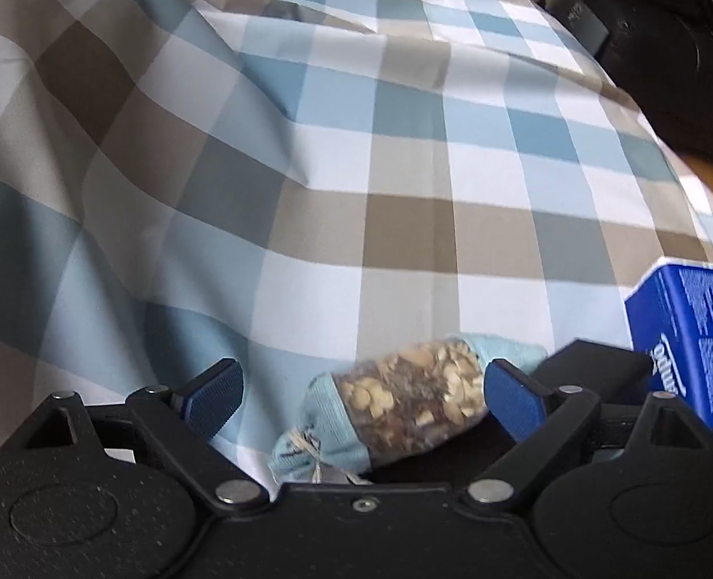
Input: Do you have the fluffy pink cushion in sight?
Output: Nope.
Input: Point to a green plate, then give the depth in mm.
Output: I don't see the green plate anywhere in the frame.
